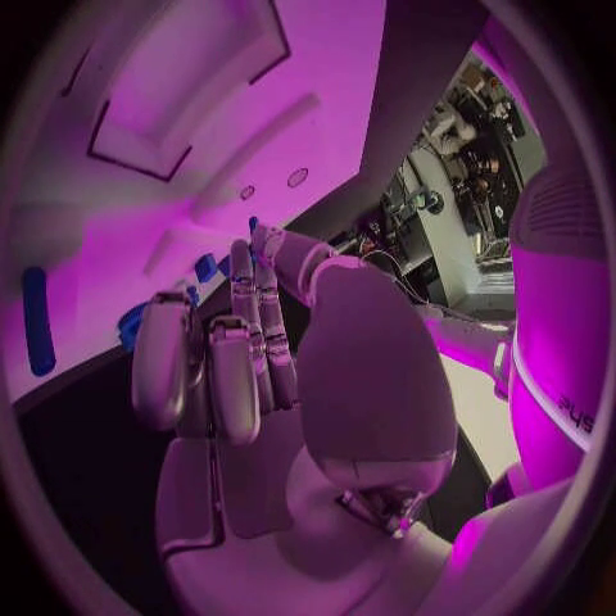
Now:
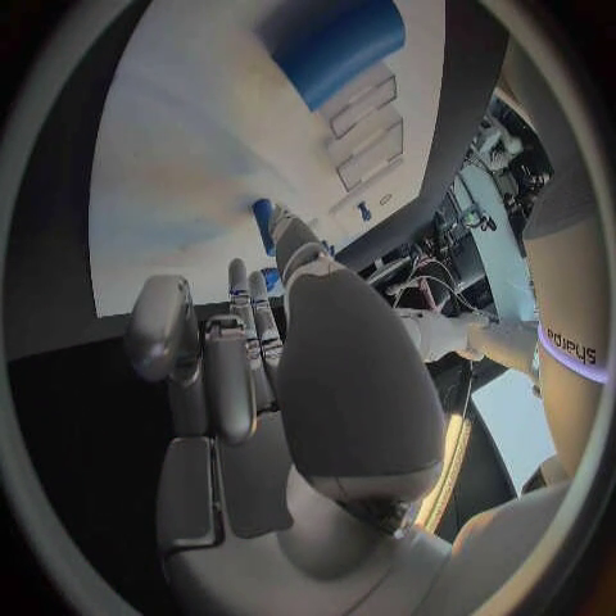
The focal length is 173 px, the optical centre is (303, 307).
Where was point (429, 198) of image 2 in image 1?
[373, 179]
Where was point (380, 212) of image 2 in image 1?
[297, 198]
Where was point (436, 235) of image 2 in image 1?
[383, 218]
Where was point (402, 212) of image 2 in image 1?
[336, 195]
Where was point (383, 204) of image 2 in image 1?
[297, 187]
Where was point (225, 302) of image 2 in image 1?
[111, 348]
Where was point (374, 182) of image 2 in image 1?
[260, 150]
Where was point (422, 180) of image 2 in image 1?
[363, 148]
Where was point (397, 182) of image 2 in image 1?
[316, 149]
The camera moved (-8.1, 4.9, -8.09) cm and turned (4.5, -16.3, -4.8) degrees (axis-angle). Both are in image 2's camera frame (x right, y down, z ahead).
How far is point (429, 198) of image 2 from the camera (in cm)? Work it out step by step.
In image 1: (373, 179)
Lens distortion: too large to triangulate
Depth by eye ≈ 31.2 cm
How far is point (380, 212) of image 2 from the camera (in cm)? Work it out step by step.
In image 1: (297, 198)
Lens distortion: too large to triangulate
Depth by eye ≈ 26.9 cm
